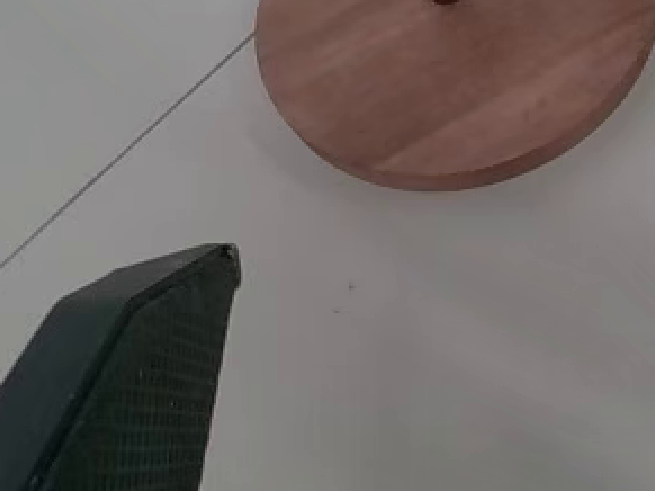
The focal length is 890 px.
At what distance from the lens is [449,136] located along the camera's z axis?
0.905 feet

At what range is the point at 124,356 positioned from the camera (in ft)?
0.247

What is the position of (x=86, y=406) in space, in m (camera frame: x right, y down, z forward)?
(-0.017, 0.012, 0.069)

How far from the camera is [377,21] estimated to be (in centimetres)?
30.2

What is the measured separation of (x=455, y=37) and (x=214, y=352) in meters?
0.215

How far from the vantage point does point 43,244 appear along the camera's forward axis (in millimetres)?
328

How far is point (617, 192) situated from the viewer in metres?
0.254

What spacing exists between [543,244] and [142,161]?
0.149 meters

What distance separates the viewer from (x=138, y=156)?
1.079 ft

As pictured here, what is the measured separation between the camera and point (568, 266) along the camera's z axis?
9.86 inches

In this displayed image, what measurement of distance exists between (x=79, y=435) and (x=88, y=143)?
0.285 meters

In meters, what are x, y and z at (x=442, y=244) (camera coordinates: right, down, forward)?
(0.035, 0.000, 0.270)

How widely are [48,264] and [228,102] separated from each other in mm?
84

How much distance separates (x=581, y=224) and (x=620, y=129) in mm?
34

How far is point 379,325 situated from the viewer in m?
0.266

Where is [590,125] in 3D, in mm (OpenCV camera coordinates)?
(81, -37, 264)

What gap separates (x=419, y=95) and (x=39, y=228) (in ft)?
0.476

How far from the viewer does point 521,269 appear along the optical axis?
0.841 ft
